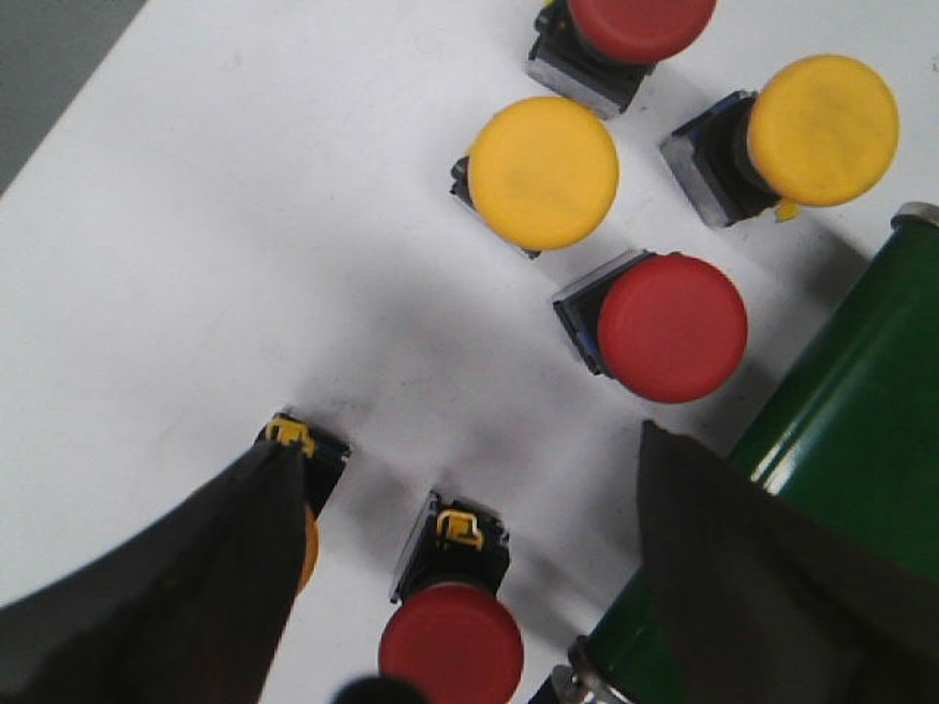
**Question:** I'm curious how wide the red button at (672, 316) is.
**Answer:** 0.038 meters

